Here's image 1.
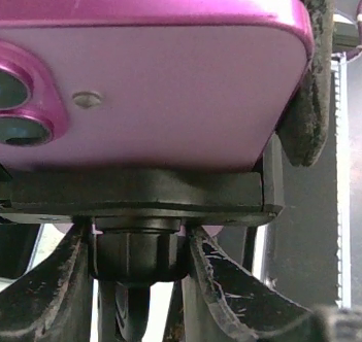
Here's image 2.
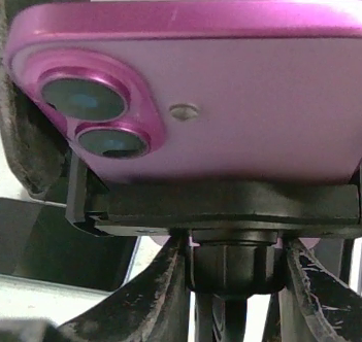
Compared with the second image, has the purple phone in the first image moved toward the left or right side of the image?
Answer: Left
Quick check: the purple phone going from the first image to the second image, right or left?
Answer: Right
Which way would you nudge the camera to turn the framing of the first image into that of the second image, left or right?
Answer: Left
